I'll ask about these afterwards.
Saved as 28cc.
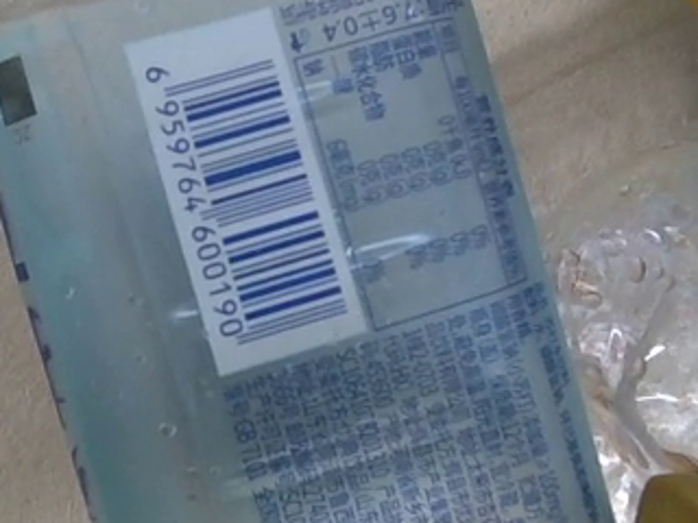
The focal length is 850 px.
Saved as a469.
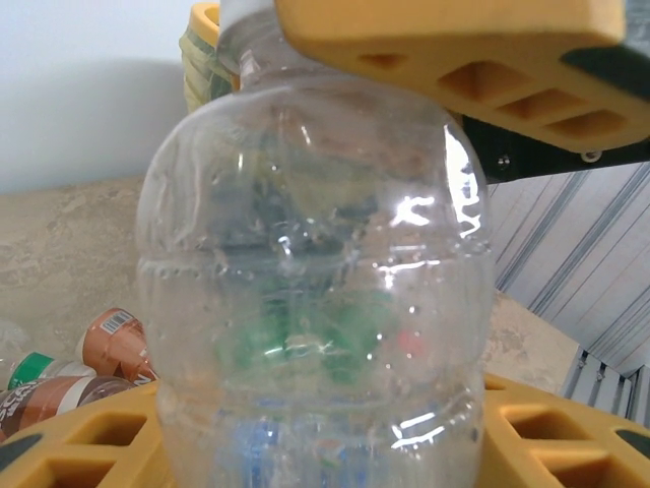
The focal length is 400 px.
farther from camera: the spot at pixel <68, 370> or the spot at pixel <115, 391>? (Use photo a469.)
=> Of the pair the spot at pixel <68, 370> and the spot at pixel <115, 391>, the one farther out is the spot at pixel <68, 370>.
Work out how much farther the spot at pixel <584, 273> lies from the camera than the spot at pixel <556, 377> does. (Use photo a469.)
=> Relative to the camera, the spot at pixel <584, 273> is deeper than the spot at pixel <556, 377> by 11.3 cm.
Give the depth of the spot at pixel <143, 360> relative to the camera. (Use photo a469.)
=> Along the camera's viewing axis, the spot at pixel <143, 360> is 34.5 cm out.
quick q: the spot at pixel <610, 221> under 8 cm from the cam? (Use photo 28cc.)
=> No.
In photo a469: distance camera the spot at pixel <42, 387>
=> Measured from the camera, the spot at pixel <42, 387> is 25.6 cm away.
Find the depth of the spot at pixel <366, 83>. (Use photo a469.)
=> The spot at pixel <366, 83> sits 6.6 cm from the camera.
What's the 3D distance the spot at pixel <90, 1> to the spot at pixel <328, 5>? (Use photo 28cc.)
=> Going straight from the spot at pixel <90, 1> to the spot at pixel <328, 5> covers 2.3 cm.
